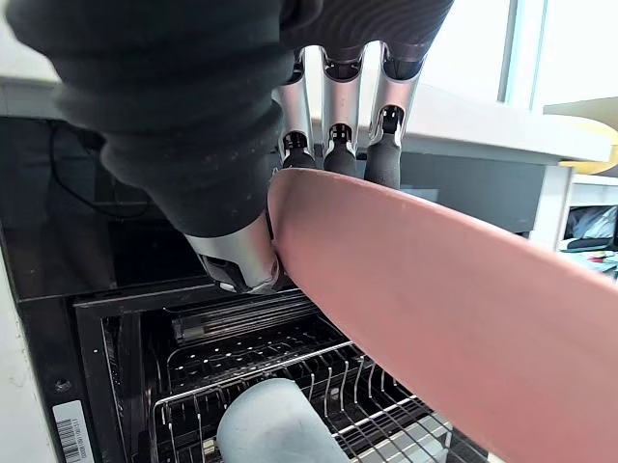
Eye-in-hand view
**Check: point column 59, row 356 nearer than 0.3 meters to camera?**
Yes

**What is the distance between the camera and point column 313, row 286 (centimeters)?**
The depth is 8.4 centimeters.

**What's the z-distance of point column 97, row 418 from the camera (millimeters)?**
About 222 millimeters.

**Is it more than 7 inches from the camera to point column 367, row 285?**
No

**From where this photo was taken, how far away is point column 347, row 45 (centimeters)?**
Maybe 6.8 centimeters.

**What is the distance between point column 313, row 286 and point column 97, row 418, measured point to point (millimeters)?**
approx 242 millimeters

